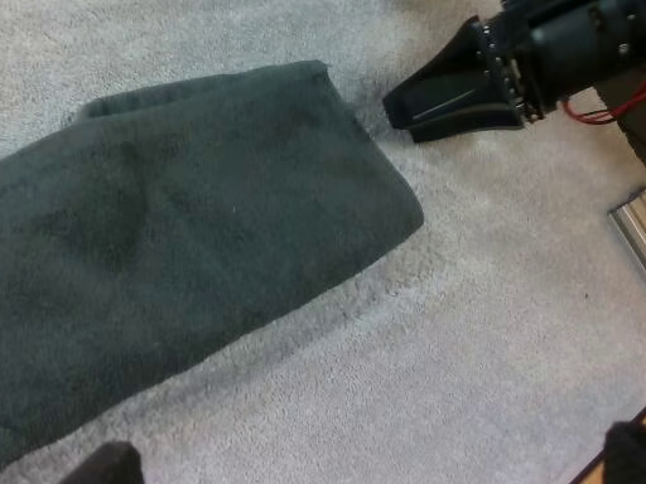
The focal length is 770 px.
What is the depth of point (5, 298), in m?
0.34
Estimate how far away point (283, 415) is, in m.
0.38
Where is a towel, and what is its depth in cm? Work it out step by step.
Pixel: (149, 259)
Opposite edges: (53, 133), (184, 369)
Size in the image = √((184 − 53)² + (369 − 133)²) = 270 px
Physical size ≈ 13.1 cm
Depth = focal length × physical size / size in the image = 770 × 13.1 / 270 = 37.4 cm
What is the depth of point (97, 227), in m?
0.37
